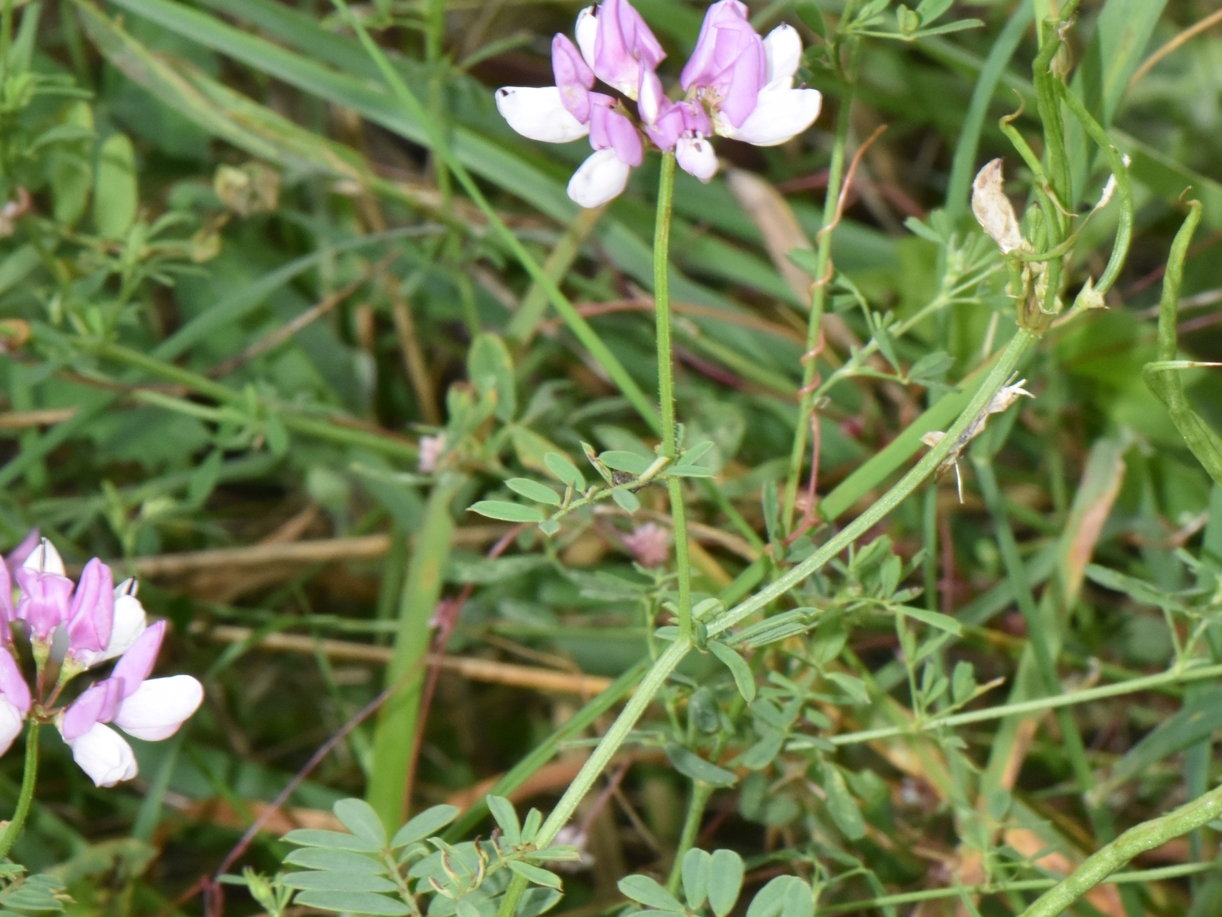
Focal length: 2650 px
Work out how far the pink and white flower cluster @ (627,75) is from the camera's viewpoint.
=> 23.8 cm.
Please estimate how far the green stem @ (686,648) lies from the pink and white flower cluster @ (627,75).
=> 5.2 cm.
